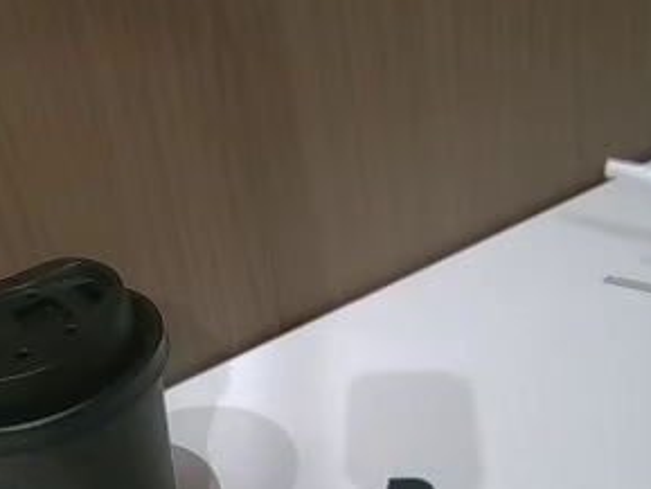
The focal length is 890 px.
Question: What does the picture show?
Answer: A dark lidded cup stands at the left on a white surface with soft shadows, in front of a brown wood-grain panel, with a few other objects partly visible at the edges.

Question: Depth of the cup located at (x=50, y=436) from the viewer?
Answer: 247 mm

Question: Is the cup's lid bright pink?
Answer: No, the cup's lid is black or very dark.

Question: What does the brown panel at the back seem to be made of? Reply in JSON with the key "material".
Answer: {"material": "wood or wood-look laminate"}

